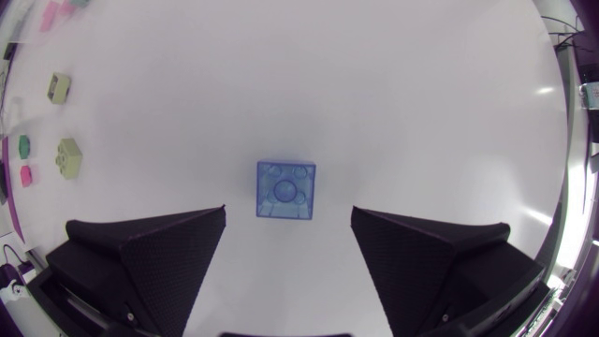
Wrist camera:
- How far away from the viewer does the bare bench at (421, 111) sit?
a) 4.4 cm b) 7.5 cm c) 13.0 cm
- c
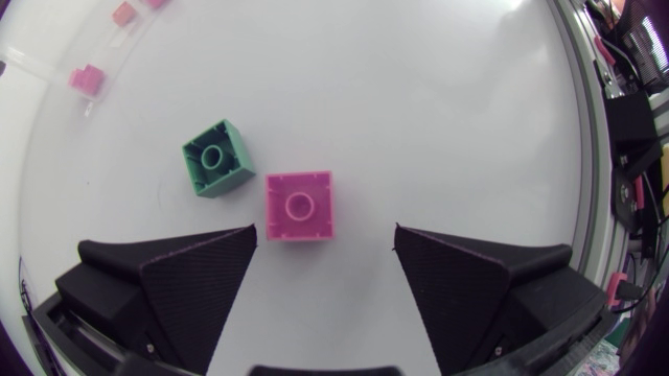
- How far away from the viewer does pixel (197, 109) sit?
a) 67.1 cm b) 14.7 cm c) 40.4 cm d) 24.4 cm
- b
